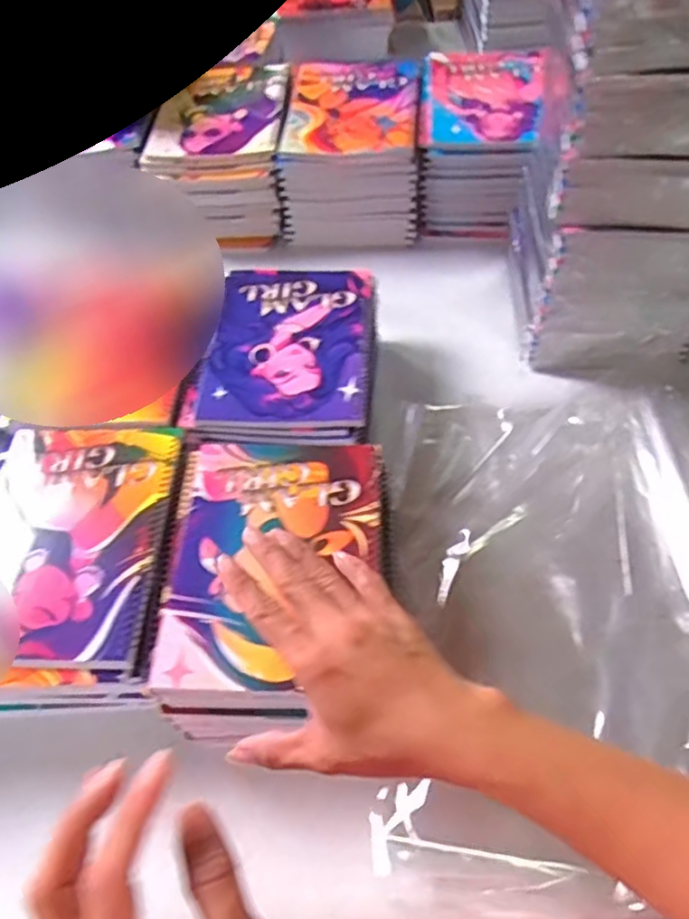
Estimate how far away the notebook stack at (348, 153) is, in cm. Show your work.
Edges: (348, 62), (348, 247)
Real size: about 22.7 cm
Apparent size = 247 - 62 = 185 px
Focal length: about 650 px
Distance = focal length * real size / apparent size = 650 * 22.7 / 185 = 79.8 cm
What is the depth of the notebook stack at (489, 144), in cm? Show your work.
Edges: (480, 52), (480, 237)
Real size: about 22.3 cm
Apparent size = 237 - 52 = 185 px
Distance = focal length * real size / apparent size = 650 * 22.3 / 185 = 78.4 cm
